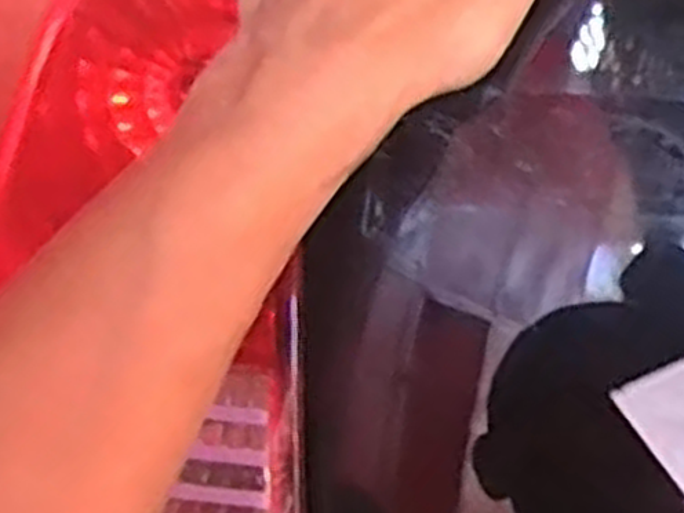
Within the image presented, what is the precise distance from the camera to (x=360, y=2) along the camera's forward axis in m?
0.283

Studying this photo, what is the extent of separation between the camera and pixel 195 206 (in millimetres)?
259

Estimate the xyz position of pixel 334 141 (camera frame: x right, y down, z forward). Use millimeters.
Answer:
(-1, -30, 277)

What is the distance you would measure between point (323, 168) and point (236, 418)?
96mm

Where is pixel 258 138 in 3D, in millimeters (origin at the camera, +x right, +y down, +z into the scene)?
(-21, -30, 268)

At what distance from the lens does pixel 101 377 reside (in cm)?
24.8

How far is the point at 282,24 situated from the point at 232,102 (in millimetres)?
29

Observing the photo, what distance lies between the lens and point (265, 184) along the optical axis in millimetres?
268

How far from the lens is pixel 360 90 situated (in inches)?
10.95

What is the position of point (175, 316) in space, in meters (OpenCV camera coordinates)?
(-0.040, 0.014, 0.258)

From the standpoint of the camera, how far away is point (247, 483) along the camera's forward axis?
0.332 metres

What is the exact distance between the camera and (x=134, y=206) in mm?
261

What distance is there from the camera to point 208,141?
0.268m

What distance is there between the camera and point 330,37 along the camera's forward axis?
0.924 feet
